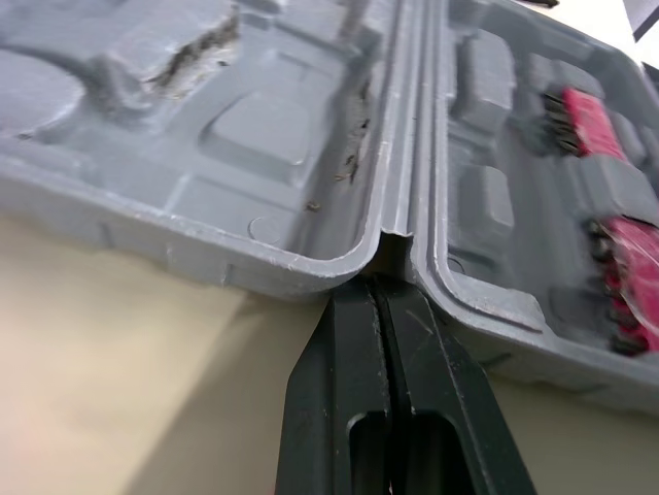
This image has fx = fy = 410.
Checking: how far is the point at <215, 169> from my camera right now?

The point at <215, 169> appears at a camera distance of 10.5 cm.

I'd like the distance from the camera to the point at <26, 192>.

From the lens, the point at <26, 192> is about 6.8 cm away.

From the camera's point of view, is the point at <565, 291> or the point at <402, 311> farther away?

Between the point at <402, 311> and the point at <565, 291>, the one lying at greater depth is the point at <565, 291>.

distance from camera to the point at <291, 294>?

The camera sees the point at <291, 294> at a depth of 8.3 cm.

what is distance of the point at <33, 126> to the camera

The camera is separated from the point at <33, 126> by 7.8 cm.

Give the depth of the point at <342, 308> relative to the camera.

By my estimate, the point at <342, 308> is 7.0 cm from the camera.

